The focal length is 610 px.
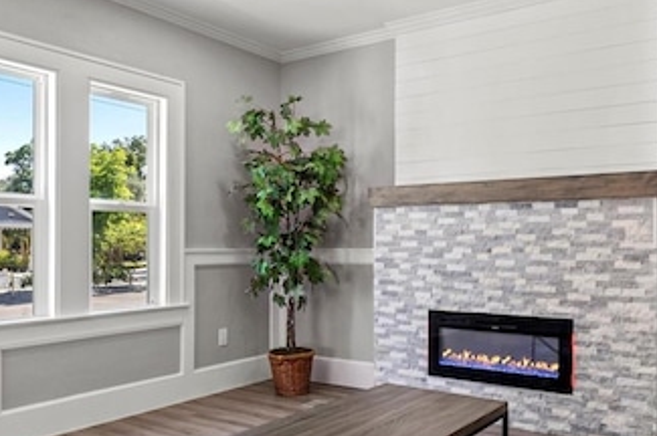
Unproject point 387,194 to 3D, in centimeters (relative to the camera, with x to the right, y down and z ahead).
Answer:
(41, -16, 426)

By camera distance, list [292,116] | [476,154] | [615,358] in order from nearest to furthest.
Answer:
[615,358], [476,154], [292,116]

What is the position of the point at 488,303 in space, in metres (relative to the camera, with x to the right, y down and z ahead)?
(1.00, 0.54, 3.79)

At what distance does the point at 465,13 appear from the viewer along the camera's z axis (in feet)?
13.2

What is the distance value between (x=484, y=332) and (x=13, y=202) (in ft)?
9.45

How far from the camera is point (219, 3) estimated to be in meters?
4.06

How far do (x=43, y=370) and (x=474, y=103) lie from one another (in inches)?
121

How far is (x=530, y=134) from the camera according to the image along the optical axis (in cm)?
379

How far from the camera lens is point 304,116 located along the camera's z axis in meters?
4.97

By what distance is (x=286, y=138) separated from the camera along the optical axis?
445cm

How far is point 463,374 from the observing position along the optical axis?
3869 millimetres

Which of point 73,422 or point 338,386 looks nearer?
point 73,422

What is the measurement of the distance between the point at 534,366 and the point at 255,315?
7.23ft

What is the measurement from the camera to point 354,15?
426 centimetres

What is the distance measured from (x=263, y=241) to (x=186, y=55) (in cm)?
141

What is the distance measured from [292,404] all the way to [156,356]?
3.17ft

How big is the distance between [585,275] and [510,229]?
20.4 inches

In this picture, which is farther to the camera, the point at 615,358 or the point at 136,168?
the point at 136,168

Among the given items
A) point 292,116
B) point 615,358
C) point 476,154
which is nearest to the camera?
point 615,358

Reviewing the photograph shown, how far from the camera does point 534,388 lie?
3585mm

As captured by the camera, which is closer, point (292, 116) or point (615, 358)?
point (615, 358)

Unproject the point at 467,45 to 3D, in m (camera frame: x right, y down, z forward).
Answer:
(0.92, -1.13, 4.05)

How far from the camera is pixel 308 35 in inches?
184
